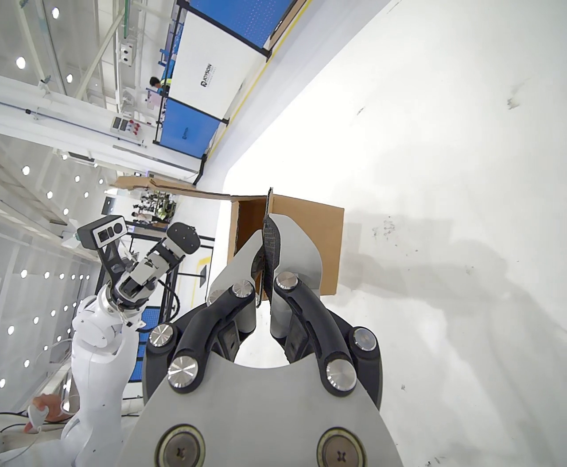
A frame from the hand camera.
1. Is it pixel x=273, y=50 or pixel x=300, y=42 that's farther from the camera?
Pixel x=273, y=50.
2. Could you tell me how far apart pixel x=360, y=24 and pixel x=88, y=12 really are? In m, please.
4.80 m.
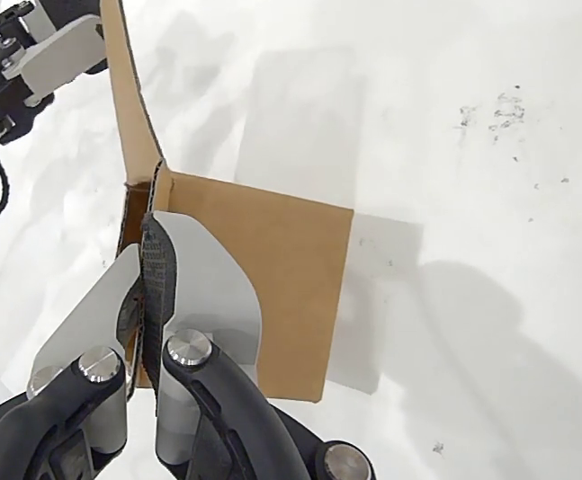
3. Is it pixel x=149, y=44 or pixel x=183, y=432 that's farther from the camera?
Pixel x=149, y=44.
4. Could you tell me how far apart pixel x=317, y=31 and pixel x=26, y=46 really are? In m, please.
0.17 m.
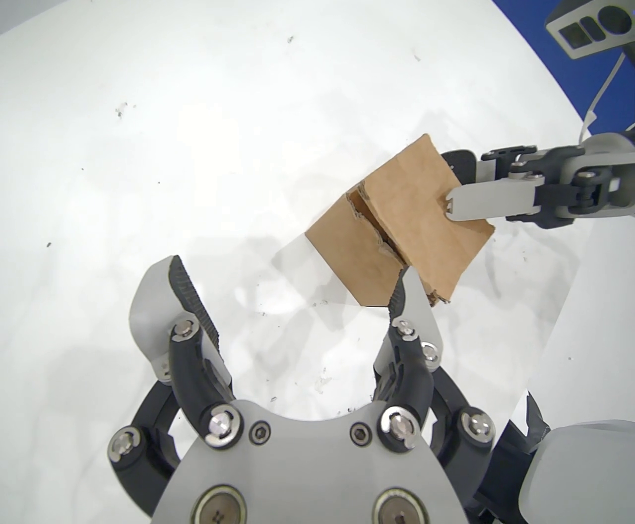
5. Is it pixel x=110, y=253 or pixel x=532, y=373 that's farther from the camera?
Pixel x=532, y=373.
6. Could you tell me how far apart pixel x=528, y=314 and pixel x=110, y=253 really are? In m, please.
0.41 m.
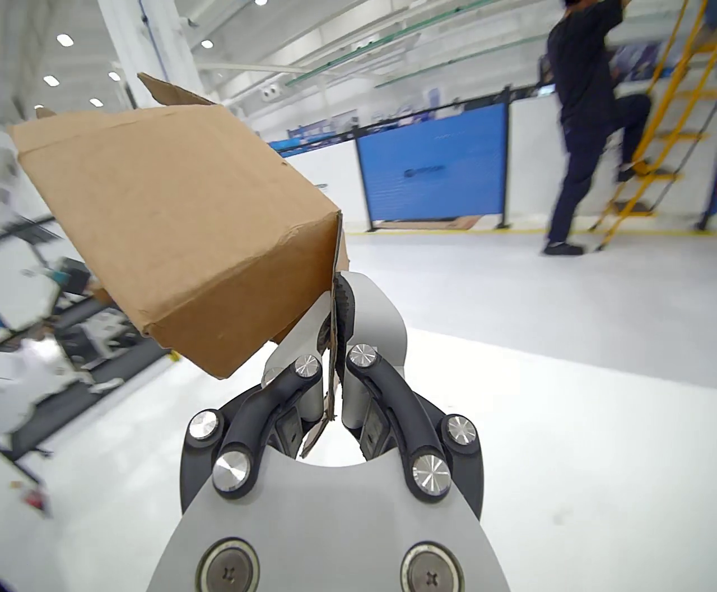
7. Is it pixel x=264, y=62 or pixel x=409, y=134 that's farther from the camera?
Pixel x=264, y=62.
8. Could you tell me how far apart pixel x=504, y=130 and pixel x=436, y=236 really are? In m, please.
1.06 m.
